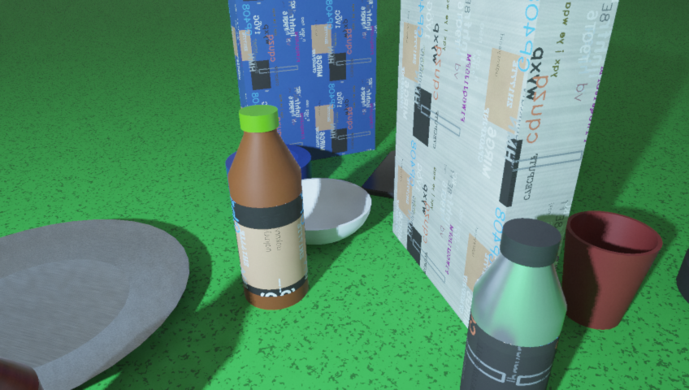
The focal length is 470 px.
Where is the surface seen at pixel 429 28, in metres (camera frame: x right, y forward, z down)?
(0.068, 0.377, -0.134)

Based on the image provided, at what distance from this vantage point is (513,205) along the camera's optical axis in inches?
12.37

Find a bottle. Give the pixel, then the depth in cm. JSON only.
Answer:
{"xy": [268, 213], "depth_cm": 37.3}

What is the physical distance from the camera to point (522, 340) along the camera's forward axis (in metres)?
0.257

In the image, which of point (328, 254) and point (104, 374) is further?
point (328, 254)

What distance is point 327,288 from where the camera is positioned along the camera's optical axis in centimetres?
44.3

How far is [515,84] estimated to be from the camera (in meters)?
0.285

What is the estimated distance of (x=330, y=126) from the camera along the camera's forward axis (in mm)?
705

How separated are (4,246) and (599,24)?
0.568 m

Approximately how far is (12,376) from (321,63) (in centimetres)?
52.8

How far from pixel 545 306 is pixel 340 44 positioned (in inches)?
19.73

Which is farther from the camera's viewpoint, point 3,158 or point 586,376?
point 3,158

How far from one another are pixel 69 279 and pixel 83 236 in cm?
6.5

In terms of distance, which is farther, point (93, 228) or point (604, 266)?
point (93, 228)

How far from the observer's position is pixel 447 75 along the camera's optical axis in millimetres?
362

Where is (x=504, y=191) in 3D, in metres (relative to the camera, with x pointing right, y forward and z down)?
(0.107, 0.313, -0.002)

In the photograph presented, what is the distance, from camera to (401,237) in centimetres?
50.6

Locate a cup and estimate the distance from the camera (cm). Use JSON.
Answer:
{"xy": [602, 271], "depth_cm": 35.9}

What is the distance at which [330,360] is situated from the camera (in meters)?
0.365
